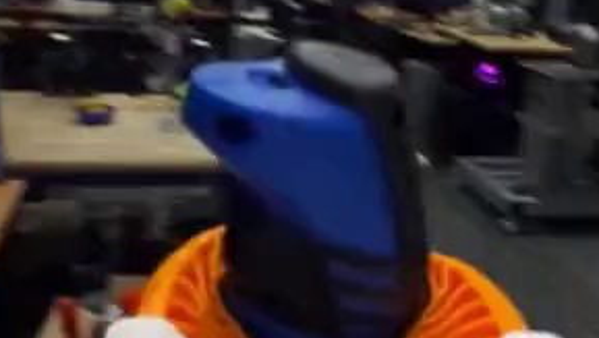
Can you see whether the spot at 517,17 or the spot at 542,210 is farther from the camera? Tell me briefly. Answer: The spot at 517,17 is deeper.
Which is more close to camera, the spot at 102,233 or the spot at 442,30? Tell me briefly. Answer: I'd say the spot at 102,233.
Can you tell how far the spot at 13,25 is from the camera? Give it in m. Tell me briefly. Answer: I'd say 3.65 m.
